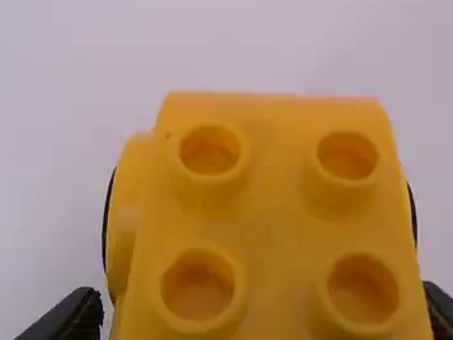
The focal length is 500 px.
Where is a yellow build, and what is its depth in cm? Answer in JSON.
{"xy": [264, 283], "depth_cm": 6.3}
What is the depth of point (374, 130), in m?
0.08
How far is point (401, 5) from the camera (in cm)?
27.5
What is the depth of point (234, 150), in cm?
7.4
